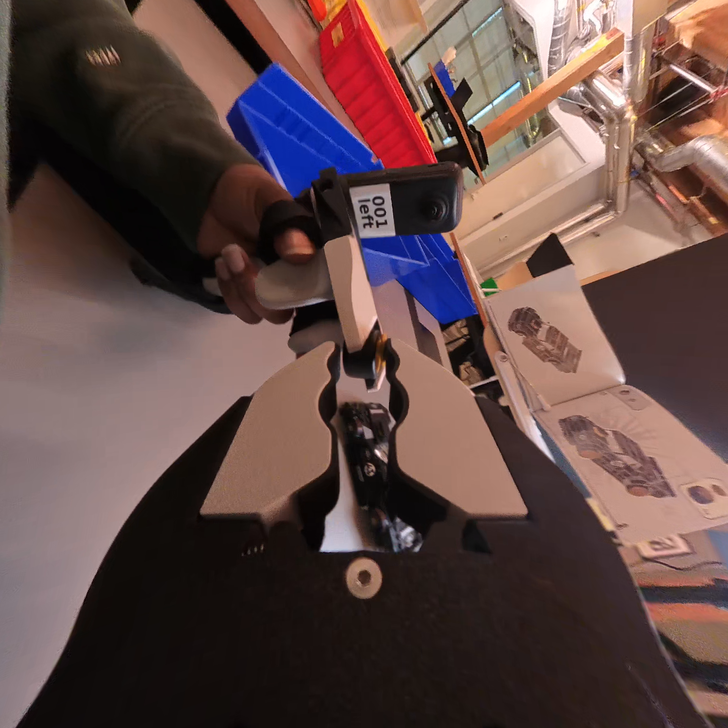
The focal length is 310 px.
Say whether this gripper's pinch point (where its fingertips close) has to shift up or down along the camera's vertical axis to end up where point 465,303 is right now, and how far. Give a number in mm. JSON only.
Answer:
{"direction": "up", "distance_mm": 148}

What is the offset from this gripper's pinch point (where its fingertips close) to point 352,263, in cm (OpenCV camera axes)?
(-0.5, -3.7, -0.7)

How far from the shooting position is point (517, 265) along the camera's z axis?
84.85 inches

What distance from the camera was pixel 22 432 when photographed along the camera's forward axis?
147 mm

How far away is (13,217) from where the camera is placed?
6.87 inches

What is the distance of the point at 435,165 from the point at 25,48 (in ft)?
0.782

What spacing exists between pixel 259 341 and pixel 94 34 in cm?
20.8

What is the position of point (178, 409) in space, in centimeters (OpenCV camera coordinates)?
(-12.7, 3.1, 21.0)

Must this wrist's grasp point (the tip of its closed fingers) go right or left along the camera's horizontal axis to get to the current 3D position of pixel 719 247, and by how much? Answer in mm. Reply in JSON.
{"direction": "right", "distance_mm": 489}

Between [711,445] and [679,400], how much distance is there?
0.213ft

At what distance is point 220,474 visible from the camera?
71mm

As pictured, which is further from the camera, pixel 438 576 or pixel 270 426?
pixel 270 426

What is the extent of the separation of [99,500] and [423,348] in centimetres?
59.5

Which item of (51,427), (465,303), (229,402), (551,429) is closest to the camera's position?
(51,427)

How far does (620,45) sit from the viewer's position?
10.641 feet

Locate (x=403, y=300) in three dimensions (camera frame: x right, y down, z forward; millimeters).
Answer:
(89, -143, 692)

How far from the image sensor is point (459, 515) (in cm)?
6.3

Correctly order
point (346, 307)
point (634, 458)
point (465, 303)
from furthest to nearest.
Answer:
1. point (465, 303)
2. point (634, 458)
3. point (346, 307)

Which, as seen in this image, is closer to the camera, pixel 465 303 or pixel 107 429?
pixel 107 429

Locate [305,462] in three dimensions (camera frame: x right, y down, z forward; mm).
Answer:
(-14, 24, 74)

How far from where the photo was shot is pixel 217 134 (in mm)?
190

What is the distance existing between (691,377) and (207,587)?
58.3 centimetres

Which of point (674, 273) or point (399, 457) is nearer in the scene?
point (399, 457)

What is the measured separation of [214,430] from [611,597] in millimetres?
90

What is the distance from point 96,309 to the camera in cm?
19.1

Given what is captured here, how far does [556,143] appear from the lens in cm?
477.6

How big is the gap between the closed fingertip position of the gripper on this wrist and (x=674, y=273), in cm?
53.4
